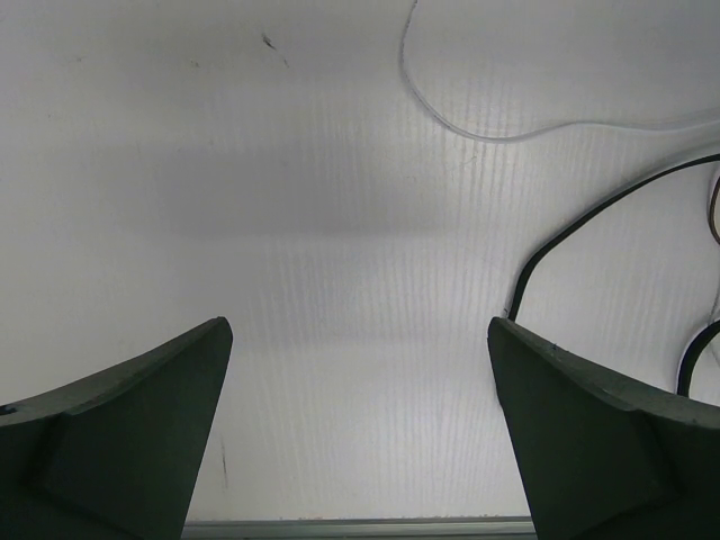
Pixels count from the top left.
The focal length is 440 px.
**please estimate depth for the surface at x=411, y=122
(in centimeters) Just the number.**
20.1

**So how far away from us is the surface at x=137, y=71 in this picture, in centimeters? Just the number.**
19.7

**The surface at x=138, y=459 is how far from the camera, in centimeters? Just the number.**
9.3

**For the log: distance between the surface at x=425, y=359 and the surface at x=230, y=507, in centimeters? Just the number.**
15.8

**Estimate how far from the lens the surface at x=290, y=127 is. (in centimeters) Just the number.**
20.3

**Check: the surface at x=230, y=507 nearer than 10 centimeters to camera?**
No

